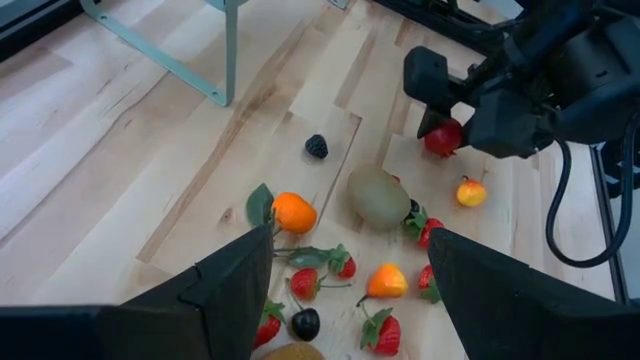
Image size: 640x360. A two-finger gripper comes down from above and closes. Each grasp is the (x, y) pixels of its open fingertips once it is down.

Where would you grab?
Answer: [[356, 277], [410, 286]]

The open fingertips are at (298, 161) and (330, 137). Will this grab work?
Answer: Yes

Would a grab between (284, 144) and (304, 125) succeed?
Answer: No

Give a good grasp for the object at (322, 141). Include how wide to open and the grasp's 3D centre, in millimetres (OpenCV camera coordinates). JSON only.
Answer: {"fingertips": [[312, 173], [318, 127]], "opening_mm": 65, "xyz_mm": [-8, -38, 367]}

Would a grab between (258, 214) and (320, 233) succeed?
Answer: Yes

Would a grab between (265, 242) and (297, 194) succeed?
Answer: Yes

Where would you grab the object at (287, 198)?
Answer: [[250, 200], [328, 246]]

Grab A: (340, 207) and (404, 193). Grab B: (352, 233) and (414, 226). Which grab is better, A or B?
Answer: A

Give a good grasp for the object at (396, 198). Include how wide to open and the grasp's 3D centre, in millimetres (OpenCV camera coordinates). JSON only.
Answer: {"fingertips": [[342, 172], [401, 232]], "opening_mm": 88, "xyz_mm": [52, 20, 344]}

